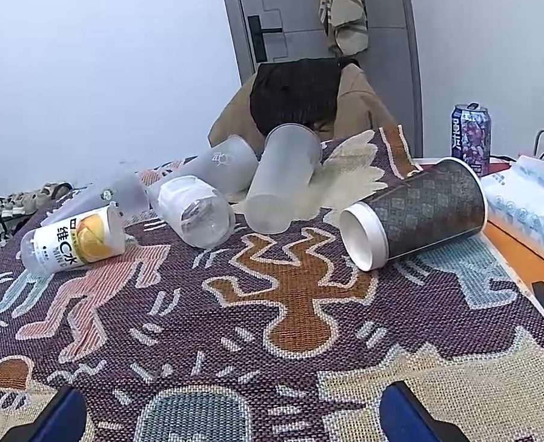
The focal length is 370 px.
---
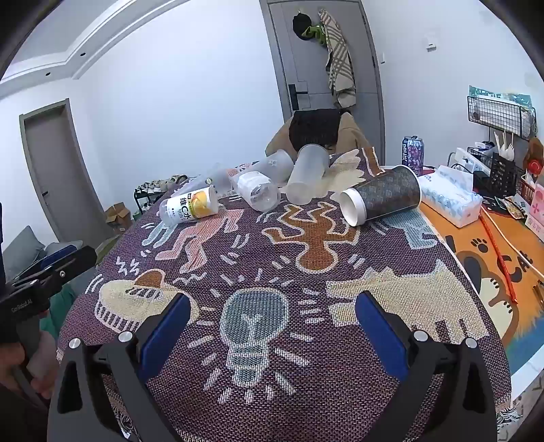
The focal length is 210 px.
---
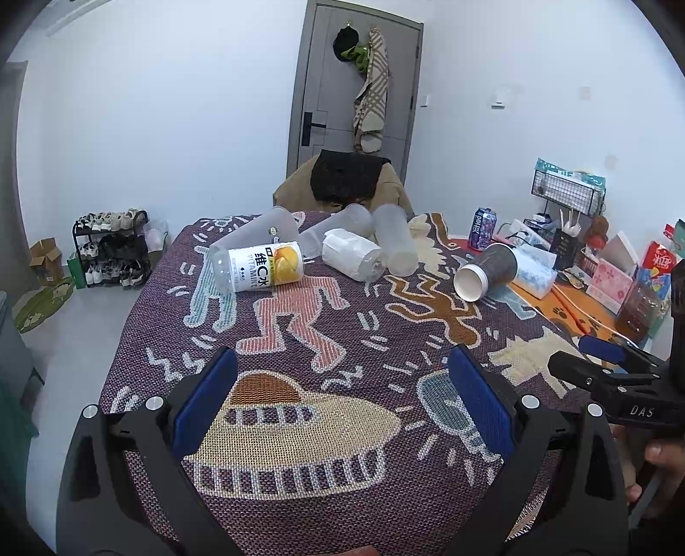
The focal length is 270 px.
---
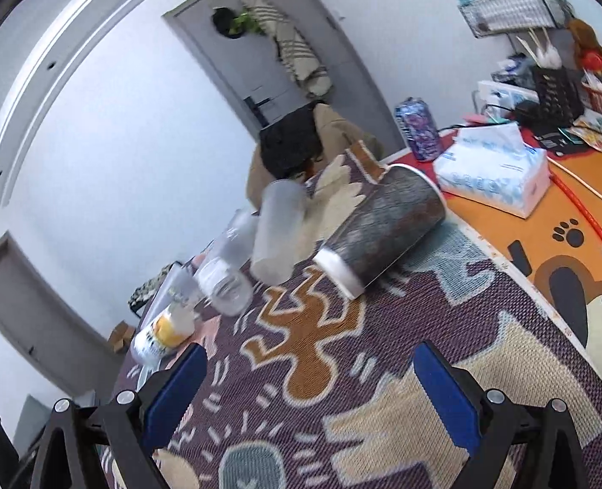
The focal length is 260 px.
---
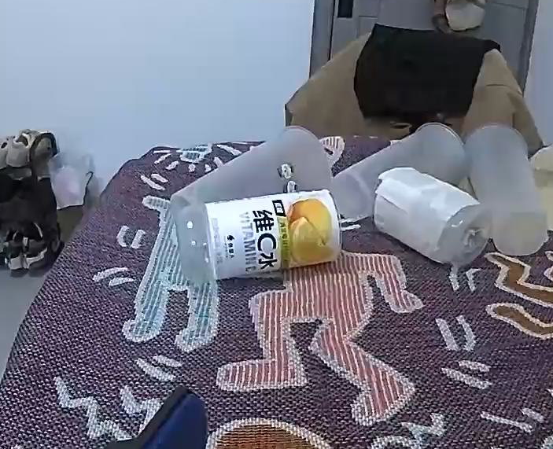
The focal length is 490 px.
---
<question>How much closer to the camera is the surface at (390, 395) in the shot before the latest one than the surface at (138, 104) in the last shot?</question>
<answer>165.5 cm</answer>
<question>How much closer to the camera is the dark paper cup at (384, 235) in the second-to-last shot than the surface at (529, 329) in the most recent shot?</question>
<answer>8.9 cm</answer>
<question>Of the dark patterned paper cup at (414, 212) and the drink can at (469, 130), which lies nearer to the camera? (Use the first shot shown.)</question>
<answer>the dark patterned paper cup</answer>
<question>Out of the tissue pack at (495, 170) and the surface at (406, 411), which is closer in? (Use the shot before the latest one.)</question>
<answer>the surface at (406, 411)</answer>
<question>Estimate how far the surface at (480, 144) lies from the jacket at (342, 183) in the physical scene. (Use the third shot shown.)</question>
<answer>80.3 cm</answer>
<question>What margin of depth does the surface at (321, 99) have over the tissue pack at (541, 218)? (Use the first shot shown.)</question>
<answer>68.8 cm</answer>
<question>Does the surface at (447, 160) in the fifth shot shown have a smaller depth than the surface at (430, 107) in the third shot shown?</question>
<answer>yes</answer>
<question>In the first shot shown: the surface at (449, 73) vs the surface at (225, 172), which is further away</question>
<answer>the surface at (449, 73)</answer>
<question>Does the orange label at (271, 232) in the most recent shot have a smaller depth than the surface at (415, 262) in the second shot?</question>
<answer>no</answer>
